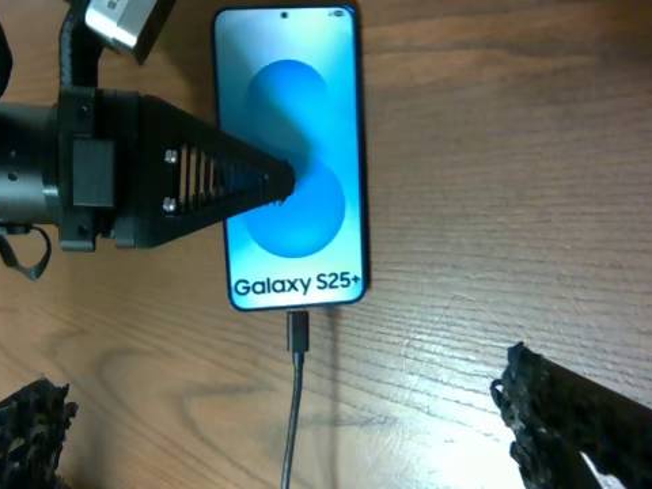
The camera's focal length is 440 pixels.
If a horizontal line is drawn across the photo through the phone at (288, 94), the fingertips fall below it.
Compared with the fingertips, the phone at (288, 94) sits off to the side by 1.1 centimeters to the right.
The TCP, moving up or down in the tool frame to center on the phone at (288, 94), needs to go 4.6 centimeters up.
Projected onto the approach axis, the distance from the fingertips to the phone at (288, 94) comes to 17.2 centimeters.
